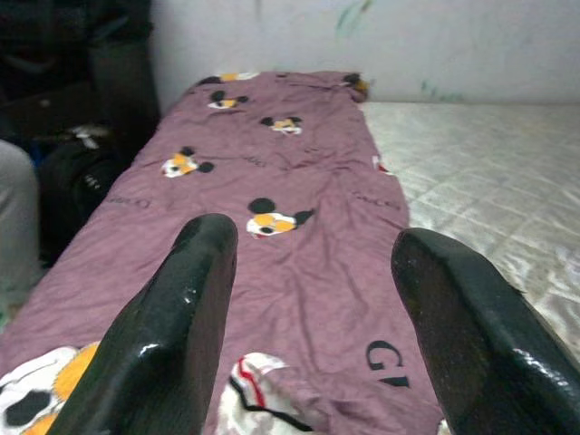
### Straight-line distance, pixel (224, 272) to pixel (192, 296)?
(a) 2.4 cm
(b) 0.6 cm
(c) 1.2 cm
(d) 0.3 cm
a

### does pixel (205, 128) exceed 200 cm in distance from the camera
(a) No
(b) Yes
a

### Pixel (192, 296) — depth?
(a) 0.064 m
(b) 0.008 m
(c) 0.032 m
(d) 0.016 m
a

